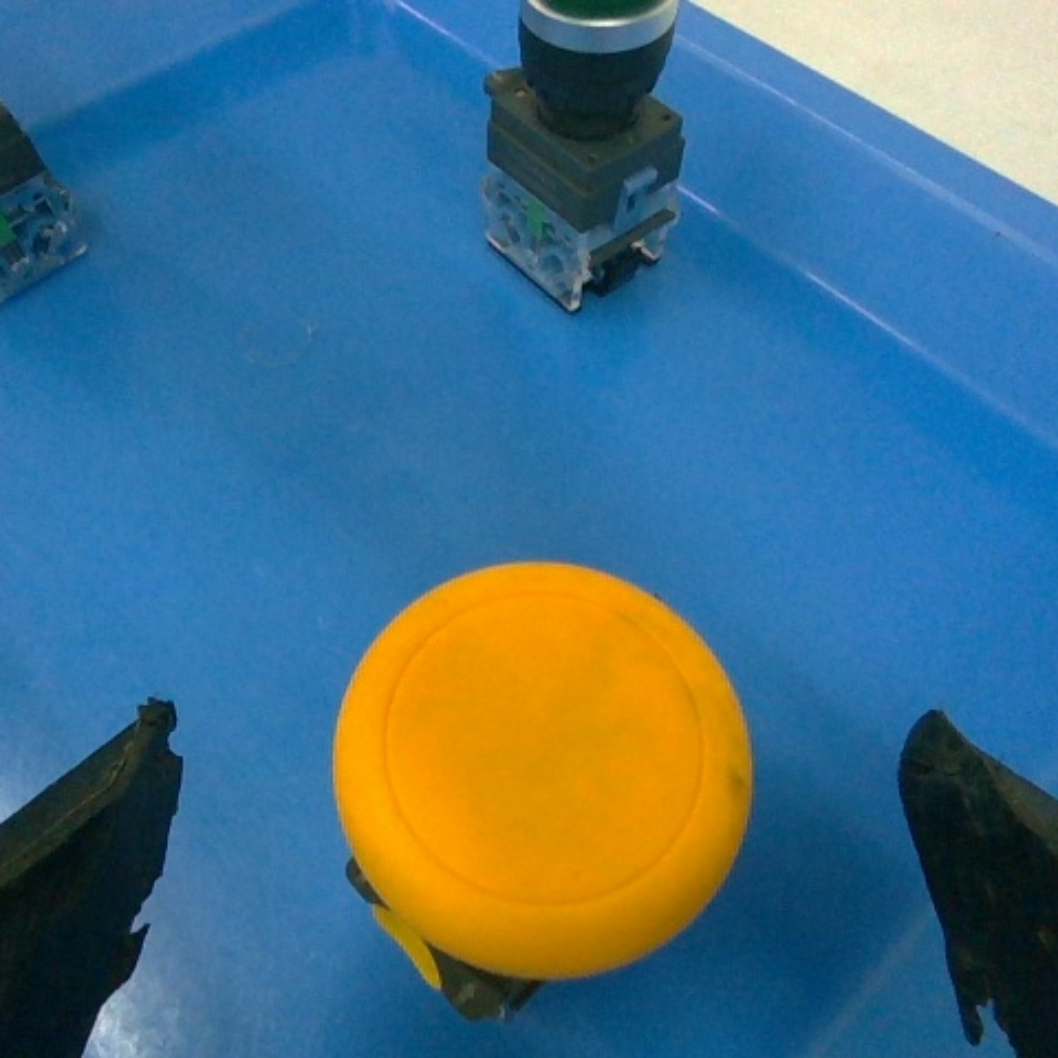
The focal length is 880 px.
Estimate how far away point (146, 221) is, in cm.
22.4
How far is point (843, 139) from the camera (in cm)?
18.7
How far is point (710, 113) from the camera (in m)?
0.205
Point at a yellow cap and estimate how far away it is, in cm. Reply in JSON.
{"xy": [545, 770], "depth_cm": 7.7}
